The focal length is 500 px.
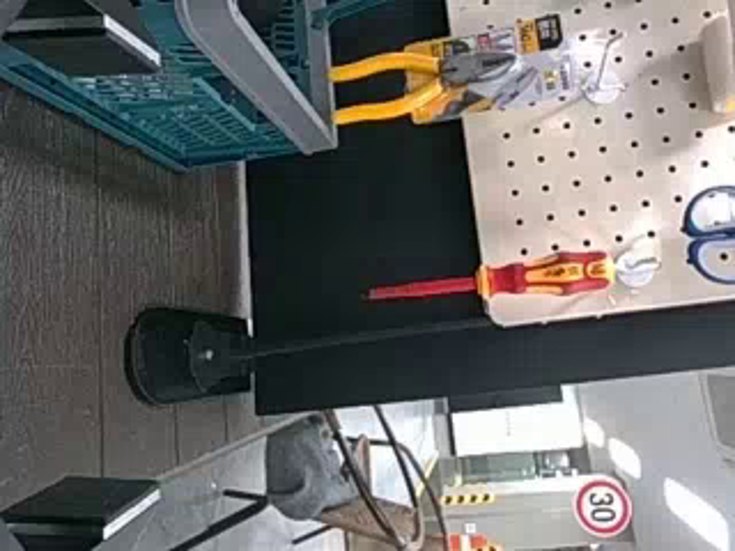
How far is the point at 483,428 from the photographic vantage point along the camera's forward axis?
4.519 metres

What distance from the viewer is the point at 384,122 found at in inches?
21.90

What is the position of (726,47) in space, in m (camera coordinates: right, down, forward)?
(0.312, -0.199, 0.403)

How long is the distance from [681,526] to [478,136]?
409.7cm

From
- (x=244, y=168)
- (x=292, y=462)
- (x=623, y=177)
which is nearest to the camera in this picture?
(x=623, y=177)

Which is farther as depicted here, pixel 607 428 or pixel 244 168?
pixel 607 428

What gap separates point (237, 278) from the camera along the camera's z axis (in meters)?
0.571

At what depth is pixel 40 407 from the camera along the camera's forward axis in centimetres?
31.5

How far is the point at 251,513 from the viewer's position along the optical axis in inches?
56.76

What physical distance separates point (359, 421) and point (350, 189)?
241.2 centimetres

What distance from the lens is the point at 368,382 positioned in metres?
0.519

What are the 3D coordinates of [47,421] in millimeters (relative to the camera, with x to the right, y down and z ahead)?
(-193, 88, 318)

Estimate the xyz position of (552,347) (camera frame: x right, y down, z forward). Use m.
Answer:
(0.181, 0.071, 0.472)

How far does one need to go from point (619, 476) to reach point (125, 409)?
4573 millimetres

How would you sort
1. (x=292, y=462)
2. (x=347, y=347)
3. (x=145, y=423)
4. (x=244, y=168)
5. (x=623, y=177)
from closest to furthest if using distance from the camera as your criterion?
(x=145, y=423) → (x=623, y=177) → (x=347, y=347) → (x=244, y=168) → (x=292, y=462)

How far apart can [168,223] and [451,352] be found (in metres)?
0.292

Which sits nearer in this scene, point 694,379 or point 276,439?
point 276,439

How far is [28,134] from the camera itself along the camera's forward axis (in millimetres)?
330

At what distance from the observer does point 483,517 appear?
4.417 metres

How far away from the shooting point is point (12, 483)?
11.53 inches

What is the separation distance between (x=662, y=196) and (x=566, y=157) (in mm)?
95

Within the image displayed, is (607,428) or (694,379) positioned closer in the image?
(694,379)

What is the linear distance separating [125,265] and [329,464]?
3.425 ft
